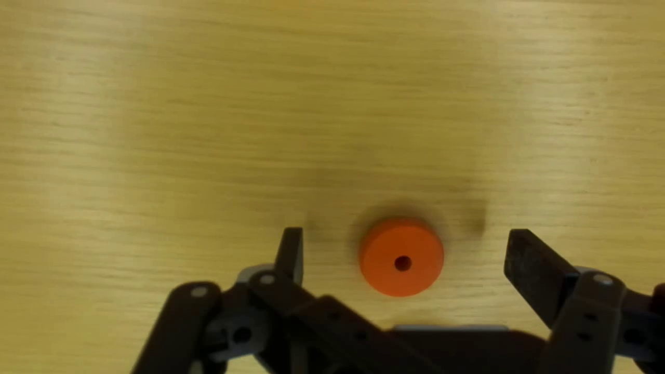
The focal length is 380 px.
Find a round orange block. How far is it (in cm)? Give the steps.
Location: (400, 247)
Edges: (359, 257), (443, 257)
Span in the image = 443 - 359 = 84 px
True span: about 3.6 cm
Depth = focal length * true span / span in the image = 380 * 3.6 / 84 = 16.3 cm
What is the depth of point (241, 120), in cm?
15.1
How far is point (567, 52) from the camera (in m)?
0.15
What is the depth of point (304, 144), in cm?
15.5
